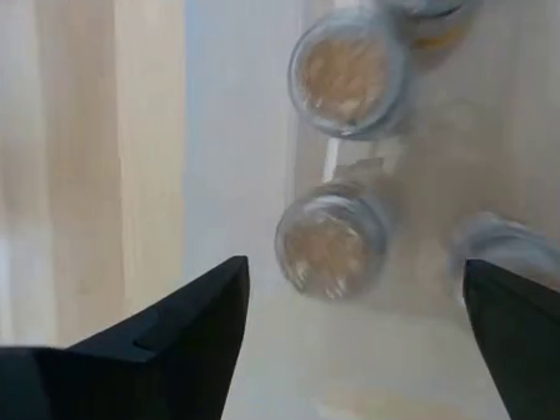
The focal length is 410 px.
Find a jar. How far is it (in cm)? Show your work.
Position in the image: (349, 65)
Opposite edges: (348, 10), (348, 139)
Size in the image = 139 - 10 = 129 px
Actual size: about 3.7 cm
Depth = focal length * actual size / size in the image = 410 * 3.7 / 129 = 11.8 cm
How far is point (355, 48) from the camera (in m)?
0.114
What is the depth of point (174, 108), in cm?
19.9
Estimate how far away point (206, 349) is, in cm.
7.5
